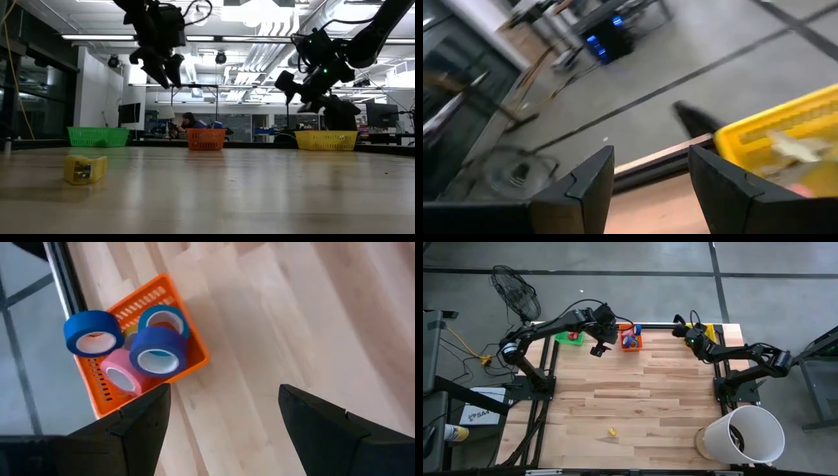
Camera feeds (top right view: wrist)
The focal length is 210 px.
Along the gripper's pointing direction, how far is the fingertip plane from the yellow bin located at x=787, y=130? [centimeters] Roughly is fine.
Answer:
7
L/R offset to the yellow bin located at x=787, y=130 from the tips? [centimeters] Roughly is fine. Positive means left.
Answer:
-12
